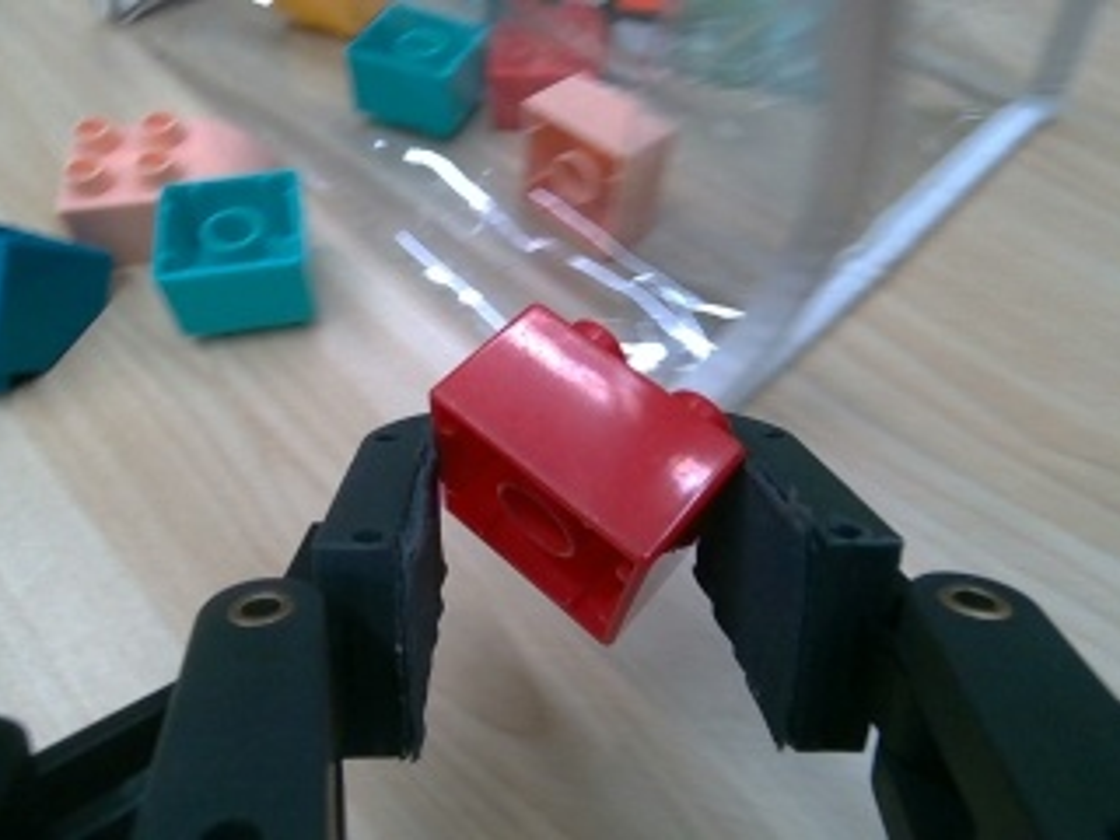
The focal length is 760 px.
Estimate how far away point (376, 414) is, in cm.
16.8
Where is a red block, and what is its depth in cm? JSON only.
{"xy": [589, 460], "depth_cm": 8.7}
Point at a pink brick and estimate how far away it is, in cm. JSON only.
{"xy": [127, 159], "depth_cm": 18.6}
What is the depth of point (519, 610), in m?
0.14
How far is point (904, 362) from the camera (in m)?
0.18
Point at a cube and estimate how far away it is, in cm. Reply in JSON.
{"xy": [414, 57], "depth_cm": 21.0}
